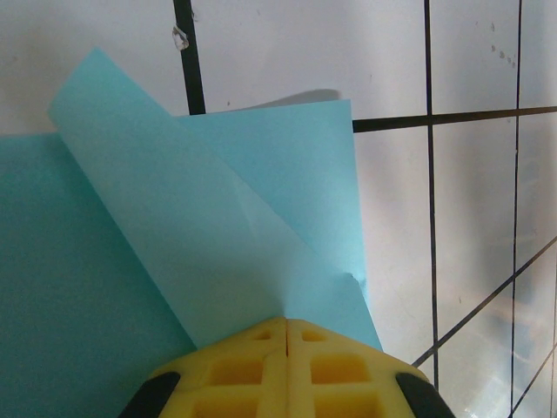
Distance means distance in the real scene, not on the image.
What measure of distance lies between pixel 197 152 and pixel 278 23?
0.133 ft

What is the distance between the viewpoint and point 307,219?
0.322 ft

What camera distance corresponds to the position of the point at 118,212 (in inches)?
2.61

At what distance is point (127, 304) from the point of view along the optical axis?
69 millimetres

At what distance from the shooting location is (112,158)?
0.212ft

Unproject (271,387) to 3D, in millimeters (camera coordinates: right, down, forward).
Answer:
(-1, 31, 60)

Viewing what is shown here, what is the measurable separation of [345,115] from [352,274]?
2.00 inches

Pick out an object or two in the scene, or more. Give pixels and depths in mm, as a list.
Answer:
- thin turquoise-blue paper sheet (218, 235): 80 mm

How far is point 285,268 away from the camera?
9.3 cm

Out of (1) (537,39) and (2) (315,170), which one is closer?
(2) (315,170)

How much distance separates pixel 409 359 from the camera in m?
0.14

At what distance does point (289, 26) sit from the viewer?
0.09 metres

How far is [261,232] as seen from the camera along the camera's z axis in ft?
0.29

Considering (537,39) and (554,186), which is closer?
(537,39)

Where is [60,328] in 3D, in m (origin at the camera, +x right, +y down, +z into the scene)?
(-0.039, 0.021, 0.062)

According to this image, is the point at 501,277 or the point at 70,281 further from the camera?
the point at 501,277

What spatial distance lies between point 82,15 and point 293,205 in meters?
0.06
